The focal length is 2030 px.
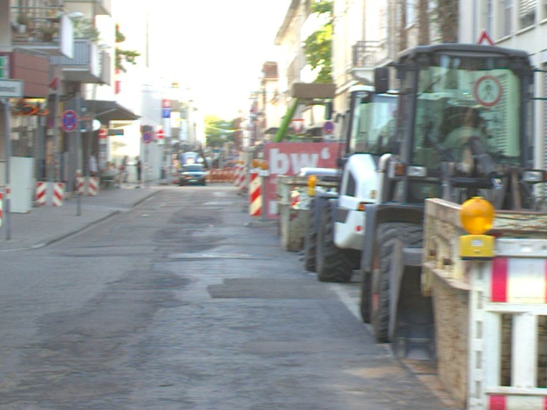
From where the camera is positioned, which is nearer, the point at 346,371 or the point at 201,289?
the point at 346,371

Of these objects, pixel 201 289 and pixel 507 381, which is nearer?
pixel 507 381

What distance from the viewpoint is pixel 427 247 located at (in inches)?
605

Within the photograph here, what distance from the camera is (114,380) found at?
1384cm

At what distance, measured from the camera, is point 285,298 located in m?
21.7

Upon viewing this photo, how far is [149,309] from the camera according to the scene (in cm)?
2016

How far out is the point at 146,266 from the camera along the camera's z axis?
27.5 m

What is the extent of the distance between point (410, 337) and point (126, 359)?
2228 mm

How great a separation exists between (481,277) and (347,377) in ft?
6.71

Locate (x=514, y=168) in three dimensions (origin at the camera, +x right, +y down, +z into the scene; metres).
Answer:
(2.00, -0.30, 16.83)

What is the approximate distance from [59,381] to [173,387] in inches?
35.9

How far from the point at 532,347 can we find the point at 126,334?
20.5 ft

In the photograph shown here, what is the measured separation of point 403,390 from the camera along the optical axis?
13.1m

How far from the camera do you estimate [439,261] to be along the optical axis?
1549 centimetres

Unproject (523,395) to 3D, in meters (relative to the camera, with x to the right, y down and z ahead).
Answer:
(1.35, 1.02, 10.97)

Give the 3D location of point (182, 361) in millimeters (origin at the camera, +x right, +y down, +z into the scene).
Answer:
(-668, 1140, 15016)

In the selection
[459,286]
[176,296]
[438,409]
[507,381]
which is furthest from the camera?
[176,296]

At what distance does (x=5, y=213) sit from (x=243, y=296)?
79.1 feet

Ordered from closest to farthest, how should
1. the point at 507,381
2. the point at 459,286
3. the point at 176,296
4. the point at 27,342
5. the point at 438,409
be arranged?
the point at 507,381 < the point at 438,409 < the point at 459,286 < the point at 27,342 < the point at 176,296

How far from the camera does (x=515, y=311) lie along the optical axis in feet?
36.6

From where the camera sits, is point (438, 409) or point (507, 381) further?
point (438, 409)

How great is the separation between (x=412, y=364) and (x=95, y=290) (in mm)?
8395

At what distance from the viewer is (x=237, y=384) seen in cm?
1341
